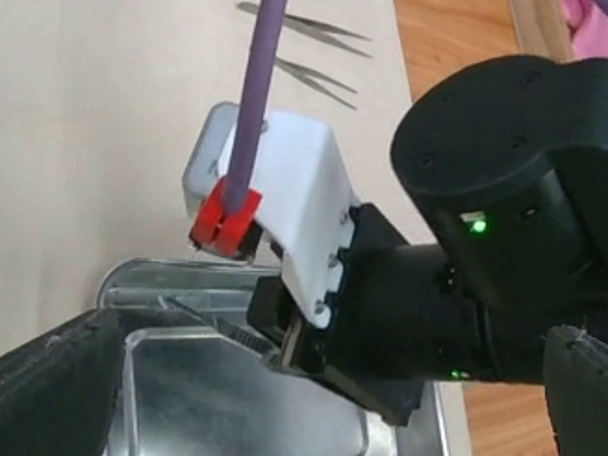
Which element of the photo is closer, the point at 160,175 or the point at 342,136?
the point at 160,175

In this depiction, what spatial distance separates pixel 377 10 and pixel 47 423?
576 mm

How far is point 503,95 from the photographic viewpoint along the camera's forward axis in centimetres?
20.5

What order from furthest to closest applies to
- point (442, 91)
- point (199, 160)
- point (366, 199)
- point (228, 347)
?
point (366, 199) → point (228, 347) → point (199, 160) → point (442, 91)

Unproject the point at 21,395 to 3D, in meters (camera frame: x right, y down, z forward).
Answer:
(-0.040, 0.024, 0.104)

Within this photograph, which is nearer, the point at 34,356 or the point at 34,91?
the point at 34,356

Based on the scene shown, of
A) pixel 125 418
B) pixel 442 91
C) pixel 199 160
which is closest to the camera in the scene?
pixel 442 91

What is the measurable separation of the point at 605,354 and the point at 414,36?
0.579 m

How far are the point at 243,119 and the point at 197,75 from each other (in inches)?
11.72

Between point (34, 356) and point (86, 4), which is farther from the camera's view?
point (86, 4)

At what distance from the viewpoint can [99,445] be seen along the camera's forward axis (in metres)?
0.138

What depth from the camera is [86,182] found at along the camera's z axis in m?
0.434

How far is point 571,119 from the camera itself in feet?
0.605

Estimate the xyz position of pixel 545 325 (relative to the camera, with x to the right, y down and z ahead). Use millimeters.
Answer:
(80, 32, 235)

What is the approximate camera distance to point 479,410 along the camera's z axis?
0.576 metres

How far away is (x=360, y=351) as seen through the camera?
0.946 ft

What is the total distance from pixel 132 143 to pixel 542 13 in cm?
50.8

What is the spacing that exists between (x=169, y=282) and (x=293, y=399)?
117 millimetres

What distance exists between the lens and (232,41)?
53.0 centimetres

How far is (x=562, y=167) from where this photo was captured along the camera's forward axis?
18.6 centimetres

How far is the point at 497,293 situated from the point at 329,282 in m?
0.077

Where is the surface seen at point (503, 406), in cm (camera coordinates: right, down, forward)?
(16.7, 15.0, 59.4)

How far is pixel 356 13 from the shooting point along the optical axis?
24.36 inches
